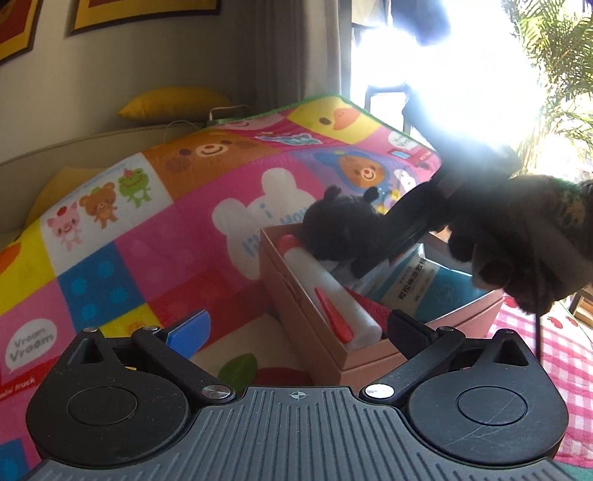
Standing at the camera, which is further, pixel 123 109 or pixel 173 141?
pixel 123 109

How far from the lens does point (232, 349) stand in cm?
23.6

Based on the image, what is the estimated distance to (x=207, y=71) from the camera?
964mm

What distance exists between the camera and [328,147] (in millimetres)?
506

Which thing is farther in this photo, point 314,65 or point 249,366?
point 314,65

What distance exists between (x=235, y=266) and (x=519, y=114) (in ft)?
6.02

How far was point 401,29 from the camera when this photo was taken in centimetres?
130.1

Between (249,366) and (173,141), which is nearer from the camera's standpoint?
(249,366)

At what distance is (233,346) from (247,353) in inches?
0.64

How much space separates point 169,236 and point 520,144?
184.3 cm

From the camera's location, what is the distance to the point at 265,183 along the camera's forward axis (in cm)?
38.0

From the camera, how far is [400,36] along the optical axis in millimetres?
1380

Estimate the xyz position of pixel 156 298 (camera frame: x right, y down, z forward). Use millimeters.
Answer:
(-161, 61, 285)

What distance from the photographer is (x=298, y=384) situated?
0.20 m

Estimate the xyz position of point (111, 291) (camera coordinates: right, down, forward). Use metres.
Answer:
(-0.218, 0.055, 0.270)

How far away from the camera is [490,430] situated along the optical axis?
3.8 centimetres

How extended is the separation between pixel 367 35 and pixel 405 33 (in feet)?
2.54
